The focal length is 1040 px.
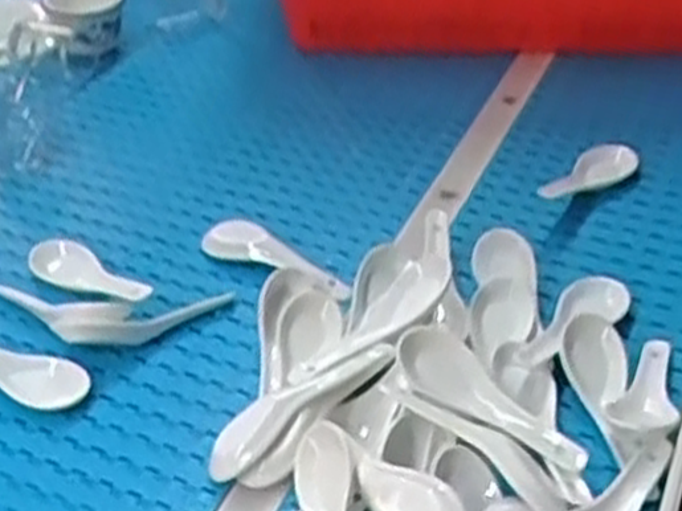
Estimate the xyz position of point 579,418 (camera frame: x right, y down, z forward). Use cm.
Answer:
(14.1, 9.7, 62.7)

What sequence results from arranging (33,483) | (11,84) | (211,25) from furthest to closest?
1. (211,25)
2. (11,84)
3. (33,483)

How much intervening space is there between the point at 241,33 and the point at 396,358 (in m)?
0.534

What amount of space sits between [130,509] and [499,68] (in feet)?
1.995

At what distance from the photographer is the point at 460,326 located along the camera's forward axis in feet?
2.260

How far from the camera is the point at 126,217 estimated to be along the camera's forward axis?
0.806 m

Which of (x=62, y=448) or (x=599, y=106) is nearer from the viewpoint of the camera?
(x=62, y=448)

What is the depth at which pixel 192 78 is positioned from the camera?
0.986m

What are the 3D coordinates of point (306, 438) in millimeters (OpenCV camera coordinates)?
(-19, 102, 576)

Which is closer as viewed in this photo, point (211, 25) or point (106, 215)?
point (106, 215)

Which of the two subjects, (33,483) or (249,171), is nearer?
(33,483)

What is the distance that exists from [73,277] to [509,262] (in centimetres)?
30.1

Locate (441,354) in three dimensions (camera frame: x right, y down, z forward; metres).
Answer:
(0.060, 0.059, 0.626)

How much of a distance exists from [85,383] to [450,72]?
52.3cm

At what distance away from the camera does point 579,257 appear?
76.0cm

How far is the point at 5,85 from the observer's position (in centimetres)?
95.5

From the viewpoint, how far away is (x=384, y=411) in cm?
59.2

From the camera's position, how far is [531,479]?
556 mm

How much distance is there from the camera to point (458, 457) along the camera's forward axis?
0.572 m

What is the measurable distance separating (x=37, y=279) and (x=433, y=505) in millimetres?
351

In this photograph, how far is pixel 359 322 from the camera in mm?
676

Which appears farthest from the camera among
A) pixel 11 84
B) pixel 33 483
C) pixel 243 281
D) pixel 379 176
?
pixel 11 84

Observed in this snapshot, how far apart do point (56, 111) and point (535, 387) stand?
1.696 ft
